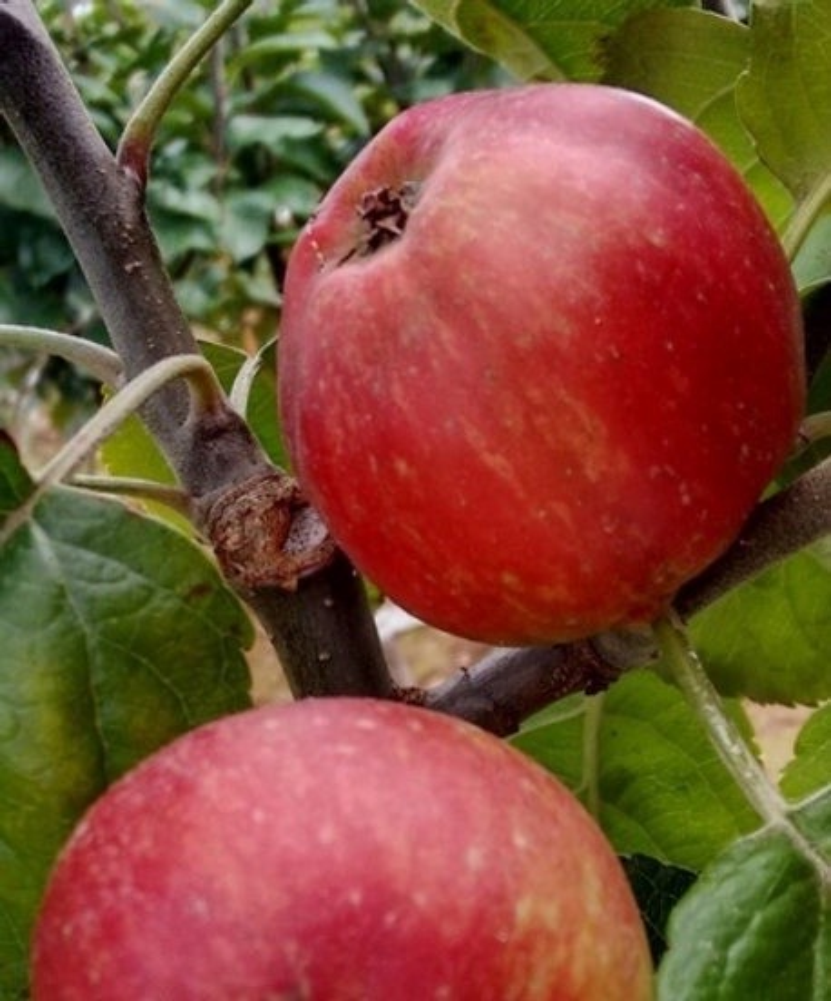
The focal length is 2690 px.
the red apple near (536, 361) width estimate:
67 mm.
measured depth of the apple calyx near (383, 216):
337 mm.
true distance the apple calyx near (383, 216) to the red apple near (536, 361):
31 mm.
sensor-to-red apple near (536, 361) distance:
321 mm.
